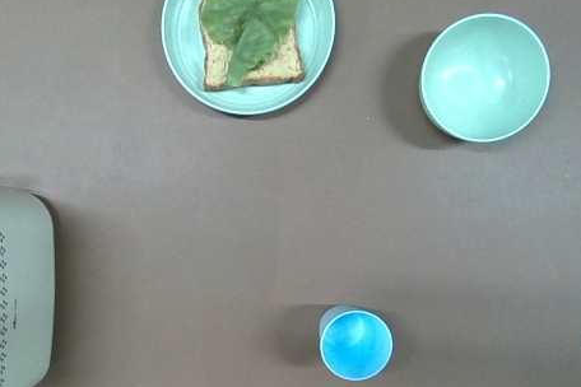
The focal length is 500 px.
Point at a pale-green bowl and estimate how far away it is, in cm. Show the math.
Pixel: (484, 70)
Edges: (421, 78), (549, 78)
Apparent size = 549 - 421 = 128 px
Physical size ≈ 13.5 cm
Distance from the camera = focal length * physical size / apparent size = 500 * 13.5 / 128 = 52.7 cm
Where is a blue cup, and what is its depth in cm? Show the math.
Pixel: (354, 337)
Edges: (320, 343), (391, 343)
Apparent size = 391 - 320 = 71 px
Physical size ≈ 8.1 cm
Distance from the camera = focal length * physical size / apparent size = 500 * 8.1 / 71 = 57.0 cm
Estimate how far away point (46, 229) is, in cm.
58.6
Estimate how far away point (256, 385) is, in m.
0.628
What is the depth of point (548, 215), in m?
0.589
